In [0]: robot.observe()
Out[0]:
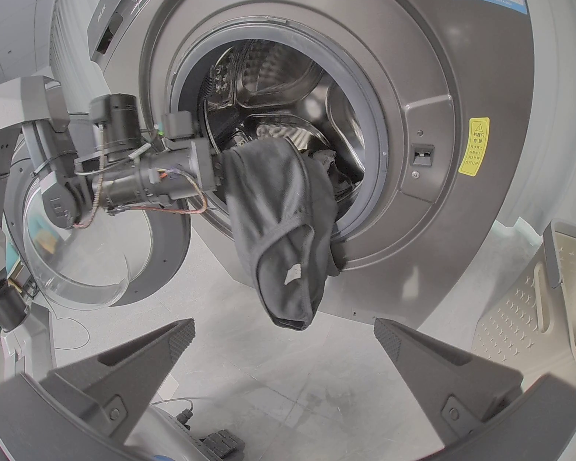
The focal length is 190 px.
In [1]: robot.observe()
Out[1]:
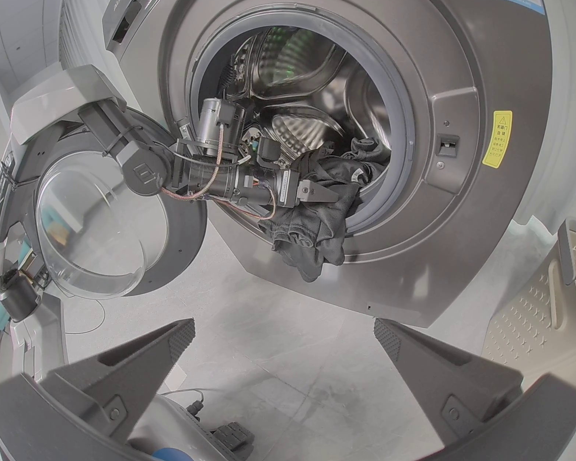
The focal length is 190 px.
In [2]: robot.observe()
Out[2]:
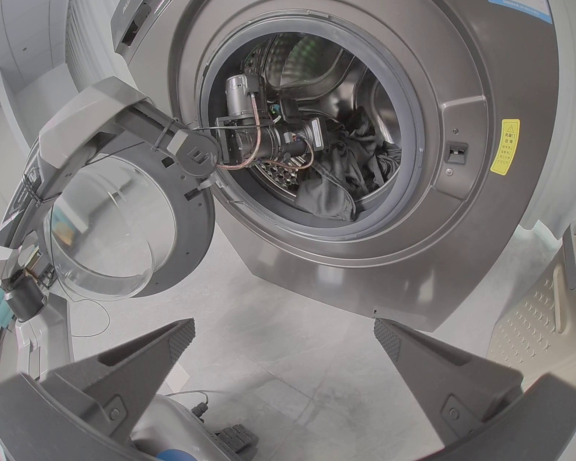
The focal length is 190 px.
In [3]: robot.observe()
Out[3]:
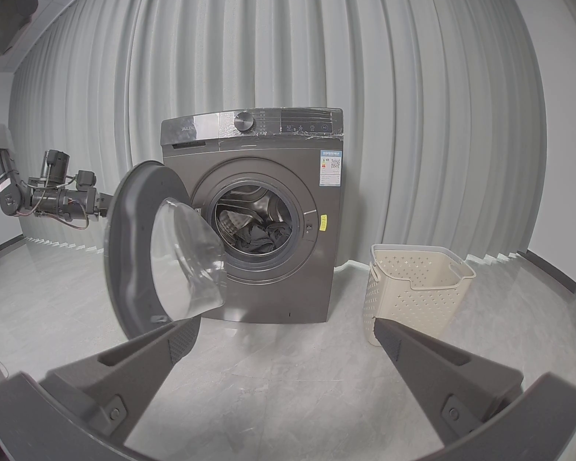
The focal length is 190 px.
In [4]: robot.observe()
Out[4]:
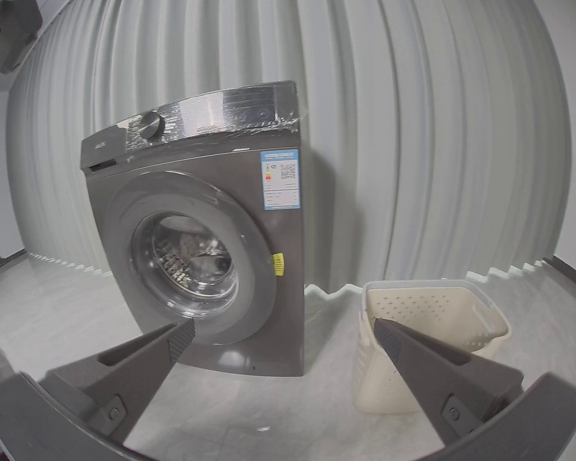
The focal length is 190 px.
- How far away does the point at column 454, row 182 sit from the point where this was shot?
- About 0.738 meters.
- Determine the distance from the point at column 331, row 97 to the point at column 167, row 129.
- About 0.661 meters.
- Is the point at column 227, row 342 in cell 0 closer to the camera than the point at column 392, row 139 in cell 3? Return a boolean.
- True
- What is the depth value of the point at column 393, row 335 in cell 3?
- About 0.087 meters.
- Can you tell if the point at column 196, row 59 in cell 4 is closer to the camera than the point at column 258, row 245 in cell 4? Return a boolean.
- False
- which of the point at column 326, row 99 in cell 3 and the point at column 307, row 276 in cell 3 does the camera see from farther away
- The point at column 326, row 99 in cell 3.
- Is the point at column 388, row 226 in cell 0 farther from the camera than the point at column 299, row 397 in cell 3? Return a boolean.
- False
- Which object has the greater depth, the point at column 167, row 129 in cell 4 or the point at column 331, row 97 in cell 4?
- The point at column 331, row 97 in cell 4.
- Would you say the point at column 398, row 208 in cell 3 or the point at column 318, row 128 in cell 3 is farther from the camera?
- The point at column 398, row 208 in cell 3.
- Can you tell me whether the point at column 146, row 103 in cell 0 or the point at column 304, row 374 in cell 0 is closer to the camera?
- The point at column 146, row 103 in cell 0.
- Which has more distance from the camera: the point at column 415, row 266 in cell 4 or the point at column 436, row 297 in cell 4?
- The point at column 415, row 266 in cell 4.
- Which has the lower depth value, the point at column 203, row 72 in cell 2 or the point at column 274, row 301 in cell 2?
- The point at column 203, row 72 in cell 2.
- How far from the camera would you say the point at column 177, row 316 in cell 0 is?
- About 0.634 meters.
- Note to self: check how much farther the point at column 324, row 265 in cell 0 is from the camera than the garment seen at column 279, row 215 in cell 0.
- About 0.054 meters.
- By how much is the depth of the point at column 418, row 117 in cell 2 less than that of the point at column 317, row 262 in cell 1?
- 0.193 meters.
